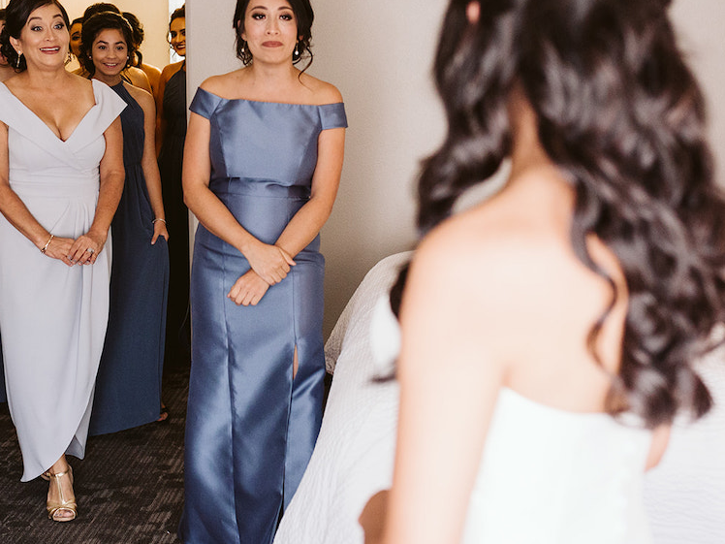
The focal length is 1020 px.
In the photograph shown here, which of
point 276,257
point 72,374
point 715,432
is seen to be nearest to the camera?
point 715,432

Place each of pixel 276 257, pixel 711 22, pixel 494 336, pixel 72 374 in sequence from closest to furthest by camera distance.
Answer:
pixel 494 336 → pixel 276 257 → pixel 72 374 → pixel 711 22

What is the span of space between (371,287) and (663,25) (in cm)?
246

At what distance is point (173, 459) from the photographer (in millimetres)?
3815

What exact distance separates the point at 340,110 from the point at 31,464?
5.22ft

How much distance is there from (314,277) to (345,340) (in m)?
0.29

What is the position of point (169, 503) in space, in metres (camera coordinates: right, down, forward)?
(-0.64, 0.77, 3.41)

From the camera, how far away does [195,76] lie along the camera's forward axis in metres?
4.09

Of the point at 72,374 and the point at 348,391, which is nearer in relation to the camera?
the point at 348,391

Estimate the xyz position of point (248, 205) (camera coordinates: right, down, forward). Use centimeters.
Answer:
(-32, -19, 282)

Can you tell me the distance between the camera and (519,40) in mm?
859

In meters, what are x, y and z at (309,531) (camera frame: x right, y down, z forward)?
(-0.12, 0.59, 2.35)

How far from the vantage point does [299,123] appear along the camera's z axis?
2.80 meters

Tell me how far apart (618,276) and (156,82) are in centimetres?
524

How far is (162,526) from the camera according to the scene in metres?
3.24

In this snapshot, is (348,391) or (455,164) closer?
(455,164)

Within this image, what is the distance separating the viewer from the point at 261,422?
2895mm

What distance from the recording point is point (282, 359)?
2.87 m

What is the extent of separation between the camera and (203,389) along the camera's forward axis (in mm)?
2896

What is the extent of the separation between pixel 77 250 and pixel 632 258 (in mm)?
2708

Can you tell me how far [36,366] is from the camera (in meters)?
3.35

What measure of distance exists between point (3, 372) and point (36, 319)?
4.05ft

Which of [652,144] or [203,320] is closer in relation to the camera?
[652,144]
